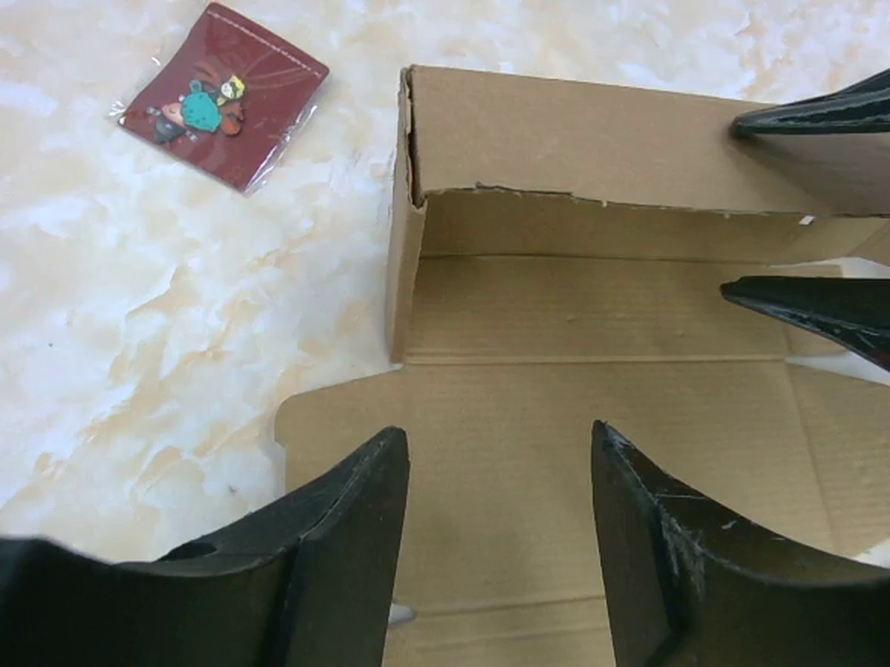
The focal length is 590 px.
### If the dark-red card seen at (x=231, y=97) slid a bit leftward in the camera's view, would the room between it and the gripper become larger or smaller?
1. larger
2. smaller
1.

### With x growing to the right, is centre_x minus the dark-red card seen at (x=231, y=97)'s x less than zero?
1. no
2. yes
1.

